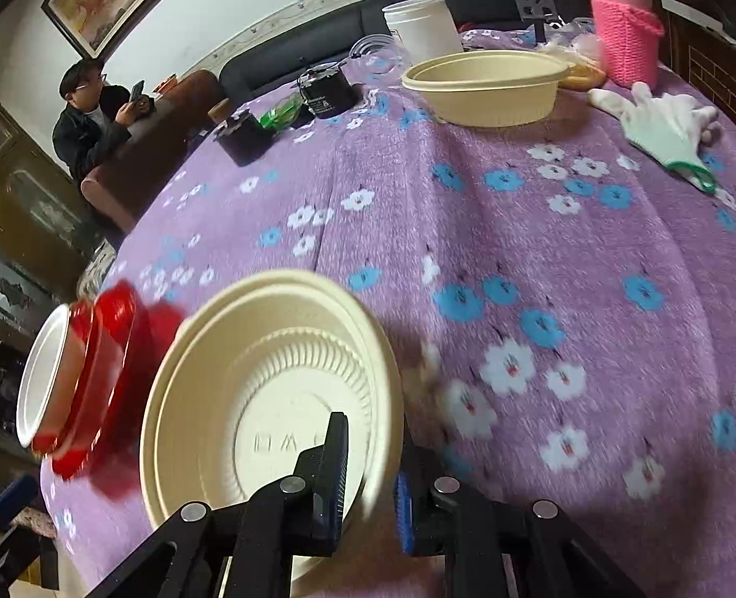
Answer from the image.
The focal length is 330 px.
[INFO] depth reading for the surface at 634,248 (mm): 136
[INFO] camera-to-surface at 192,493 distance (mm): 129
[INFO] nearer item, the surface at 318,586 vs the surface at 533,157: surface at 318,586
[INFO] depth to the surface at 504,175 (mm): 199
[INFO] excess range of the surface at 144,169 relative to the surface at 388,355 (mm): 1030
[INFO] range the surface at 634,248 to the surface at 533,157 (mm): 101
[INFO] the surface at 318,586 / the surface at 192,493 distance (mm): 100
